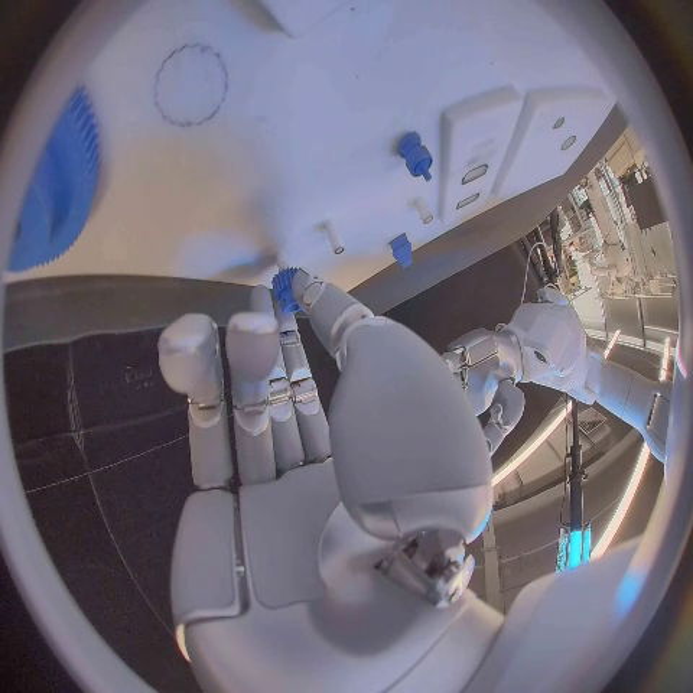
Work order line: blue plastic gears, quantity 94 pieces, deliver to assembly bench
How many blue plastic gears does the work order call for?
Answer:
The work order calls for 94 pieces.
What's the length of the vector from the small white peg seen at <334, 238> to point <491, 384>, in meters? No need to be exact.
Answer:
~0.22 metres
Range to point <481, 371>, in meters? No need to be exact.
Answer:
~0.20 metres
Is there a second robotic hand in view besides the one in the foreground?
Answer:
Yes, another robotic hand is visible on the right.
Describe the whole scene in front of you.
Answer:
A pale robotic hand reaches toward a white surface fitted with pegs and blue plastic parts, with a small toothed blue piece at its fingertips. A larger blue gear is at the left edge. Another robotic hand and arm are on the right, with a cluttered room and light strips beyond.
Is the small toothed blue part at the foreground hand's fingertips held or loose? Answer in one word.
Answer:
Held
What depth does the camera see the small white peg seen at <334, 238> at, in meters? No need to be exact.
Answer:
~0.12 metres
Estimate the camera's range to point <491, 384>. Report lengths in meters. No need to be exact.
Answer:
~0.19 metres
